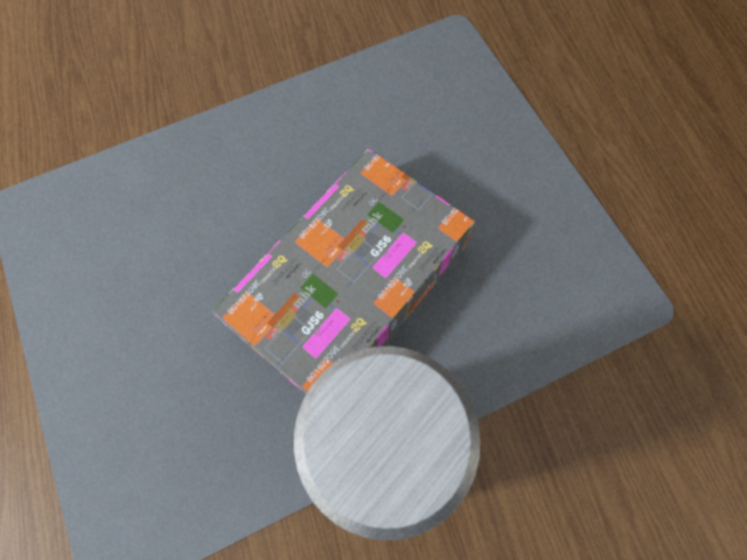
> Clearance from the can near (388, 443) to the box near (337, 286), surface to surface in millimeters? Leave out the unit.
6
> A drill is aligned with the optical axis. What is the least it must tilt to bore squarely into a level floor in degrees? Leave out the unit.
20
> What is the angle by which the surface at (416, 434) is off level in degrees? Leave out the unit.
0
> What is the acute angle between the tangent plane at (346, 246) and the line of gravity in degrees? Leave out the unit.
90
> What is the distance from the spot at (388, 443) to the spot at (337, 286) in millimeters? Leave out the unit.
128
